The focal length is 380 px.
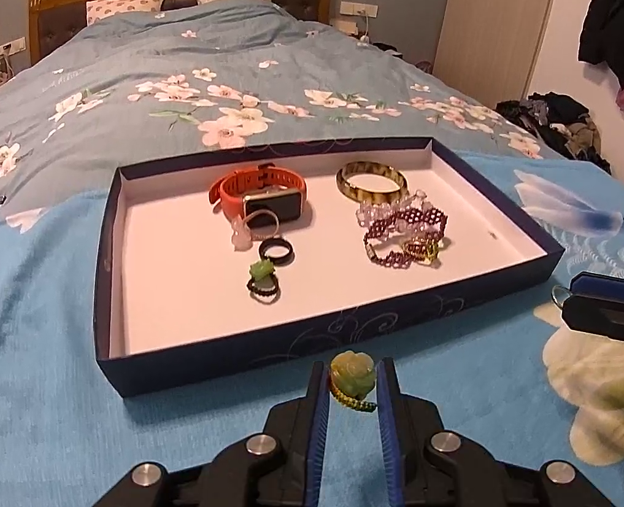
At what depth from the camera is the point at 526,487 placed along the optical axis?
0.061 meters

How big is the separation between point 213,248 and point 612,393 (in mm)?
282

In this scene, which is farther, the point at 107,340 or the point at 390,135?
the point at 390,135

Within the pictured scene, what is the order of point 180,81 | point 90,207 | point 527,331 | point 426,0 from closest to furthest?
point 527,331, point 90,207, point 180,81, point 426,0

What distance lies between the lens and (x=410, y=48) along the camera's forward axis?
91.44 inches

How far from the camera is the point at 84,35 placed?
1.382 m

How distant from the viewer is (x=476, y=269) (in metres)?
0.253

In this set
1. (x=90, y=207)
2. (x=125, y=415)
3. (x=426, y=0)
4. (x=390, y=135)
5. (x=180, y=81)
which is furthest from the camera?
(x=426, y=0)

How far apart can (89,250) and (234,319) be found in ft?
0.422

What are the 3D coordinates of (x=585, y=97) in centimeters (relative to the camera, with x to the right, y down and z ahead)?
(127.3, -77.9, 134.3)

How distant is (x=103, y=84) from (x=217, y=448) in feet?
2.782

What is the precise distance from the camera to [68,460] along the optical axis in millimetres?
130

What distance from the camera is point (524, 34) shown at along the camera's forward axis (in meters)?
1.587

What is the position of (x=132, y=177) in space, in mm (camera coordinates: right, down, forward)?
(-147, -62, 279)

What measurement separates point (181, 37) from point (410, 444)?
1.621 m

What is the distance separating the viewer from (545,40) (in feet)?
4.823

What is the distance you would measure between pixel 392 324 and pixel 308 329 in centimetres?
5.1

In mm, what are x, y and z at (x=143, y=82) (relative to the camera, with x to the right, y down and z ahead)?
(-368, -367, 695)

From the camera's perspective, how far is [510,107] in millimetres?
1540

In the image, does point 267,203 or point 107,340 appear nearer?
point 107,340

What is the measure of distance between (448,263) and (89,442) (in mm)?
249

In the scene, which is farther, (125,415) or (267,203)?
(267,203)

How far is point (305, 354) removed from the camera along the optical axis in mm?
189
